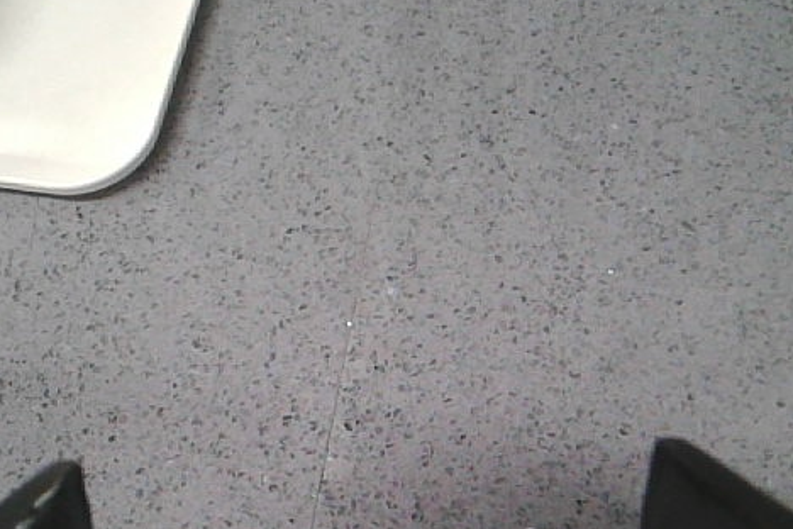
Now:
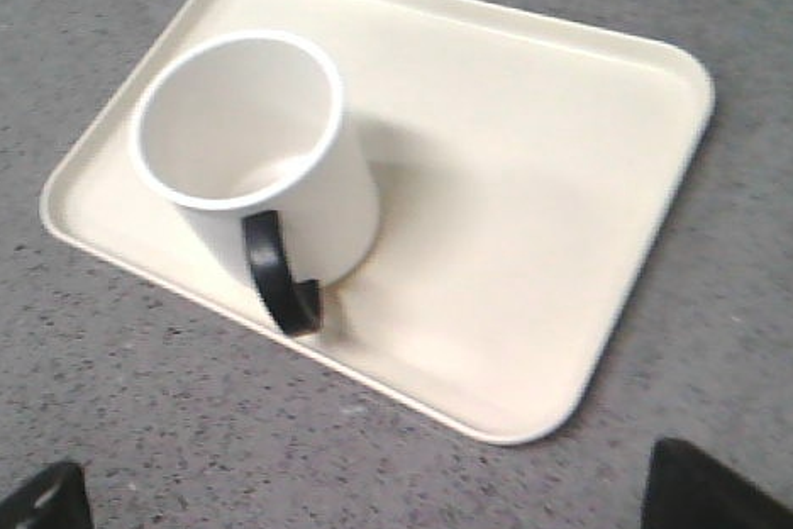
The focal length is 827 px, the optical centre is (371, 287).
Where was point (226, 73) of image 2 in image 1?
out of view
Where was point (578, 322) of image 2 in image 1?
[151, 74]
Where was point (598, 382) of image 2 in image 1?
[179, 120]
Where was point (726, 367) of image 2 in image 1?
[287, 79]
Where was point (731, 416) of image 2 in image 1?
[297, 116]
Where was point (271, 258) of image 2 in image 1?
out of view
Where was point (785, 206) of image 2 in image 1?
out of view
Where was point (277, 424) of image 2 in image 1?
out of view
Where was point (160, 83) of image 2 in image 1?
out of view
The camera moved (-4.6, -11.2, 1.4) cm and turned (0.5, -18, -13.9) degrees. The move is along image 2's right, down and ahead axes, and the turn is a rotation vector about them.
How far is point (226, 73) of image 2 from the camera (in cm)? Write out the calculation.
In image 1: out of view, so can't triangulate
Depth by eye ≈ 37.8 cm
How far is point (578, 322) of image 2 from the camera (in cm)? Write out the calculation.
In image 1: (151, 74)
Lens distortion: small
Without the rotation = (151, 74) rotated by (-0.5, 18, 13.9) degrees = (468, 72)
Disparity in y = 72 - 322 = -250 px
Pixels from centre = 72 - 287 = -215 px
Depth = (focal length * move down - pixels from centre * move ahead) / disparity = (827 * (-11.2) - (-215) * 1.4) / (-250) = (-9262.4 - (-301)) / (-250) = -8961.4 / (-250) = 35.8 cm
